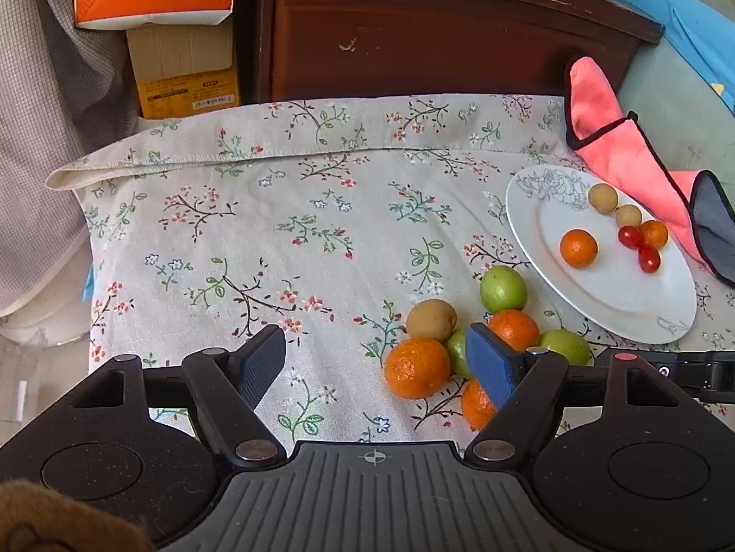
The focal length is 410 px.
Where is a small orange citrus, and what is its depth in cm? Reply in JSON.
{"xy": [477, 406], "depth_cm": 18.0}
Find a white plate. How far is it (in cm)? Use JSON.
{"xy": [646, 308], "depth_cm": 26.7}
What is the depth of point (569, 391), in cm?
8.2
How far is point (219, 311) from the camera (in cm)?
22.1
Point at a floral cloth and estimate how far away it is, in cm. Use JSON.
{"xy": [316, 219], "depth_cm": 28.1}
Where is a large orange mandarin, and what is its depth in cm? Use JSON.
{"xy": [416, 365], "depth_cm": 18.8}
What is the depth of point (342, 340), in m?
0.223
